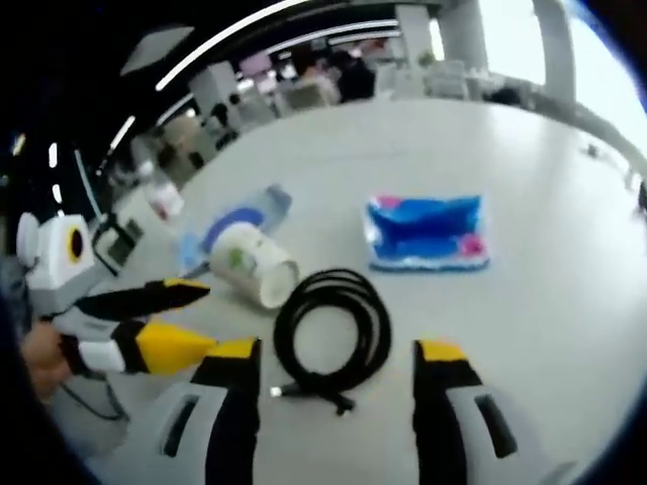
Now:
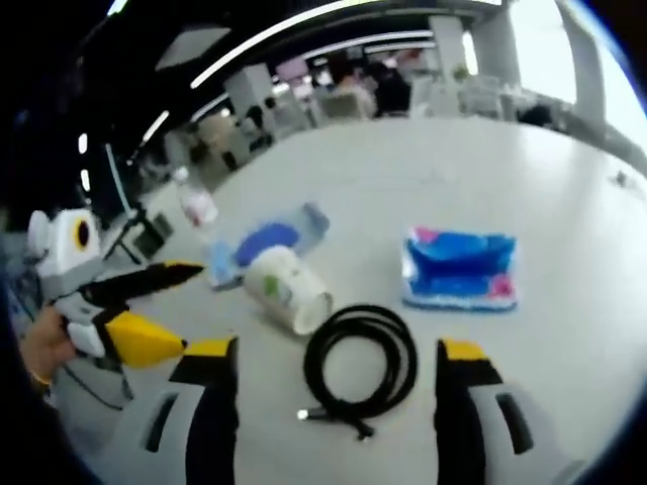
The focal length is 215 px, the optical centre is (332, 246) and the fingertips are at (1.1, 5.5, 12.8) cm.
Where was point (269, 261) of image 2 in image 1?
[233, 235]
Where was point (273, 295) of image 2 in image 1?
[238, 268]
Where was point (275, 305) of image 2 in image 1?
[240, 278]
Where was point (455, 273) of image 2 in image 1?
[421, 235]
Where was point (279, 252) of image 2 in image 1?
[243, 227]
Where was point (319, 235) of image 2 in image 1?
[283, 213]
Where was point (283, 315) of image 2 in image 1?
[249, 289]
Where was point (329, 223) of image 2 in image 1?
[291, 200]
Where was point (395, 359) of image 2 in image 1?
[367, 326]
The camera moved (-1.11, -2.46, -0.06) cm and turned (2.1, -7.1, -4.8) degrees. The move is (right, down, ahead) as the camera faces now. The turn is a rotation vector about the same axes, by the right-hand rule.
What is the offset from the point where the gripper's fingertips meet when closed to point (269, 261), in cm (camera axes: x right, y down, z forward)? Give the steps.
Match in image 1: (233, 235)
Lens distortion: small
Without the rotation = (233, 235) rotated by (-2.1, 7.1, 4.8) degrees = (265, 236)
Parallax in y = 236 − 261 = -25 px
Pixels from centre = 236 − 246 = -10 px
Depth = (focal length × move down − pixels from centre × move ahead) / parallax = (215 × (-2.46) − (-10) × (-0.06)) / (-25) = (-528.9 − 0.6) / (-25) = -529.5 / (-25) = 21.2 cm
Right of the camera ≈ -6.4 cm
Down from the camera ≈ 1.5 cm
From the fingertips = (right, down, depth) − fingertips = (-6.4, 1.5, 21.2) − (1.1, 5.5, 12.8) = (-7.5, -4.0, 8.4) cm
If I closed now, would that point be between the fingertips? no
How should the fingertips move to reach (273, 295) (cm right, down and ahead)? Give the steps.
Match in image 1: (238, 268)
Lens distortion: small
Without the rotation = (238, 268) rotated by (-2.1, 7.1, 4.8) degrees = (266, 268)
Parallax in y = 268 − 295 = -27 px
Pixels from centre = 268 − 246 = 22 px
Depth = (focal length × move down − pixels from centre × move ahead) / parallax = (215 × (-2.46) − 22 × (-0.06)) / (-27) = (-528.9 − (-1.32)) / (-27) = -527.58 / (-27) = 19.5 cm
Right of the camera ≈ -5.6 cm
Down from the camera ≈ 4.7 cm
From the fingertips = (right, down, depth) − fingertips = (-5.6, 4.7, 19.5) − (1.1, 5.5, 12.8) = (-6.7, -0.8, 6.7) cm
If I closed now, would that point be between the fingertips? no
